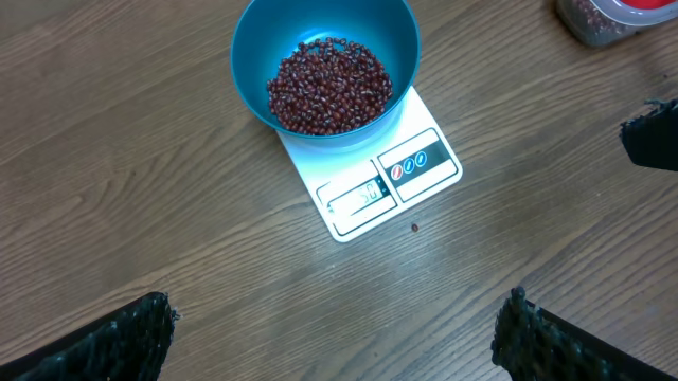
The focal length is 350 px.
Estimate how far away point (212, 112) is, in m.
0.411
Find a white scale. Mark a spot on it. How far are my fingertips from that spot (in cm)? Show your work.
Where the fingertips would meet: pixel (337, 313), depth ≈ 9.5 cm
White scale: pixel (373, 170), depth ≈ 35.9 cm
Ahead = object depth - fingertip depth = 35.9 - 9.5 = 26.4 cm
Right of the fingertips ≈ 3.5 cm
Down from the fingertips ≈ -5.5 cm
Distance = √(ahead² + right² + down²) = √(26.4² + 3.5² + (-5.5)²) = 27.2 cm
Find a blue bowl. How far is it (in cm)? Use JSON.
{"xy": [281, 22], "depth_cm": 35.0}
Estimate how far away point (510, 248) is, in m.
0.354
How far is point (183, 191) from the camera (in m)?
0.393
